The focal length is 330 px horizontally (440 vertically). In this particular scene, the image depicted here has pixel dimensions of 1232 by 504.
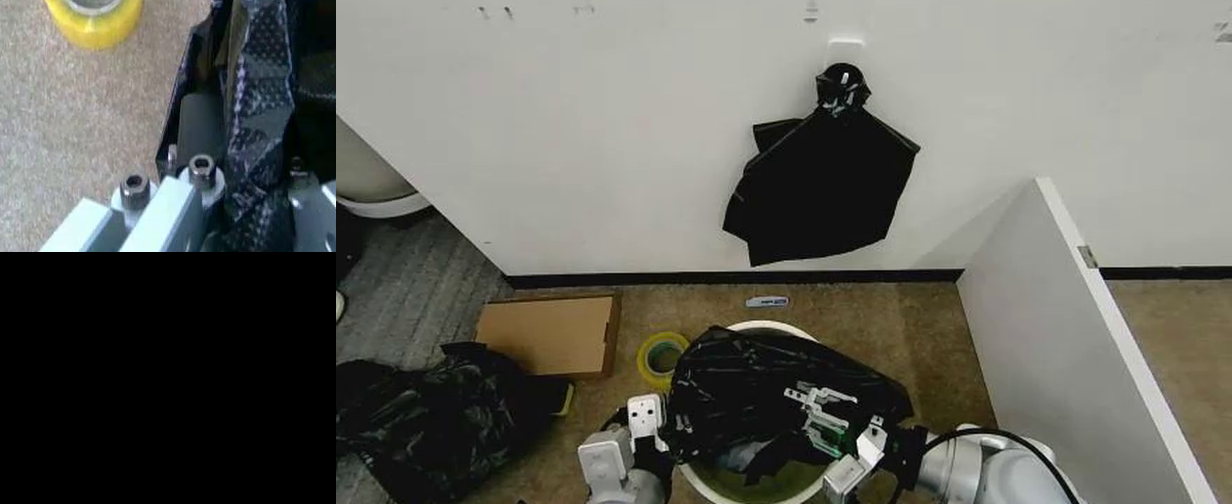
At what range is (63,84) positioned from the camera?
408 millimetres

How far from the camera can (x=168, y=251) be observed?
7.5cm

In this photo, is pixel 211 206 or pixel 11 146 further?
pixel 11 146

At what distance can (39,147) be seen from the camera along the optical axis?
1.286 feet

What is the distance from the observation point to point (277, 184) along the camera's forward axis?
0.306 feet

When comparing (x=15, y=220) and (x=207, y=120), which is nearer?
(x=207, y=120)

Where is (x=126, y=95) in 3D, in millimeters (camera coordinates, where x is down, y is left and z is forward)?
(-29, 51, 417)

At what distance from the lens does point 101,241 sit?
0.082 meters

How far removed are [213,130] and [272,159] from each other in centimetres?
3.1

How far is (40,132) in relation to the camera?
395 mm

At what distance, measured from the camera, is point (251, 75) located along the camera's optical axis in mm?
93

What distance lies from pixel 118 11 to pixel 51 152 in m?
0.144

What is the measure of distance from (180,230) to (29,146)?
348 millimetres

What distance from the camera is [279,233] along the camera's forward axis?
92 mm

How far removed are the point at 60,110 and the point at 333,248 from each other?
364 millimetres

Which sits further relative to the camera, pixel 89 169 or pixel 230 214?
pixel 89 169

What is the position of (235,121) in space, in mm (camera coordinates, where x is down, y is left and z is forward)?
(-1, -20, 96)

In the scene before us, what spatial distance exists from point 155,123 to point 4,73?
179mm

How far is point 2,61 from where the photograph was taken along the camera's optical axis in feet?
1.317

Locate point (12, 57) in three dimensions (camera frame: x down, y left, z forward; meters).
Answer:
(-0.061, 0.181, 0.404)

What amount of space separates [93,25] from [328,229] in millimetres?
355

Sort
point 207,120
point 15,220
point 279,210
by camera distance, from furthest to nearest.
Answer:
1. point 15,220
2. point 207,120
3. point 279,210

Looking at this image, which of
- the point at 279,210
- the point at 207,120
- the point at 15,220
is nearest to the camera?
the point at 279,210
